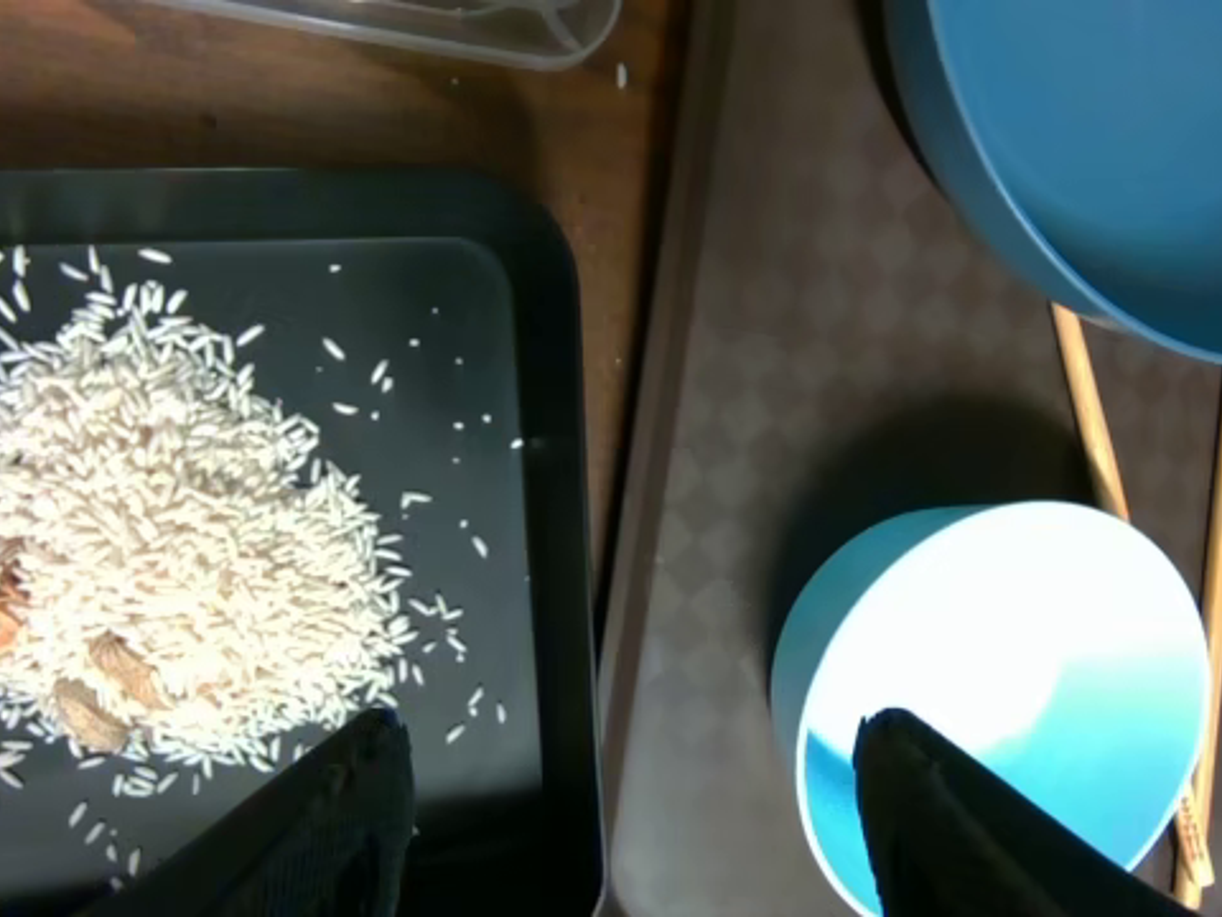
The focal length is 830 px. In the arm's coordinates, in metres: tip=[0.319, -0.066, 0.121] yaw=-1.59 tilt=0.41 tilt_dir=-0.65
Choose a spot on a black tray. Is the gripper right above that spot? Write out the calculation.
Black tray: pixel (451, 255)
Going straight down, the gripper lands at: (506, 529)
Offset right in the picture ≈ -0.013 m
Offset up in the picture ≈ 0.070 m
Picture right, in the arm's axes = (cos(yaw), sin(yaw)) = (cos(-1.59), sin(-1.59)) = (-0.019, -1.000)
Picture up, in the arm's axes = (-sin(yaw), cos(yaw)) = (1.000, -0.019)
Move = offset right * picture right + offset up * picture up = -0.013 * (-0.019, -1.000) + 0.070 * (1.000, -0.019) = (0.070, 0.012) m
Target = tip + move = (0.319, -0.066) + (0.070, 0.012) = (0.389, -0.054) m
Length of the move = sqrt(0.070^2 + 0.012^2) = 0.071 m
Lined up (within 0.02 m)? 0.071 >= 0.02, so no
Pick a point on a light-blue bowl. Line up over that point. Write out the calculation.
Light-blue bowl: pixel (999, 620)
Going straight down, the gripper lands at: (506, 529)
Offset right in the picture ≈ 0.148 m
Offset up in the picture ≈ -0.033 m
Picture right, in the arm's axes = (cos(yaw), sin(yaw)) = (cos(-1.59), sin(-1.59)) = (-0.019, -1.000)
Picture up, in the arm's axes = (-sin(yaw), cos(yaw)) = (1.000, -0.019)
Move = offset right * picture right + offset up * picture up = 0.148 * (-0.019, -1.000) + (-0.033) * (1.000, -0.019) = (-0.036, -0.147) m
Target = tip + move = (0.319, -0.066) + (-0.036, -0.147) = (0.283, -0.213) m
Length of the move = sqrt((-0.036)^2 + (-0.147)^2) = 0.151 m
Already lined up (within 0.02 m)? 0.151 >= 0.02, so no
